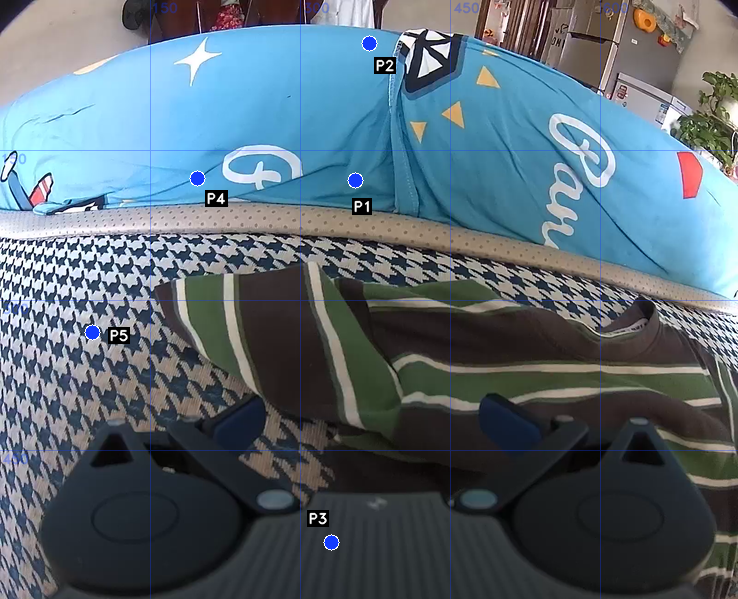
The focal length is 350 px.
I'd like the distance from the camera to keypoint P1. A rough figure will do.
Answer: 11 inches.
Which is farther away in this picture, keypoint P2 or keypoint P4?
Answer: Keypoint P4.
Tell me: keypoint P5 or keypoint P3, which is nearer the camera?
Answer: Keypoint P3.
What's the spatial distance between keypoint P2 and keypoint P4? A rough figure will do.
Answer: 8 inches.
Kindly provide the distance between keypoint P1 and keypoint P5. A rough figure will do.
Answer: 10 inches.
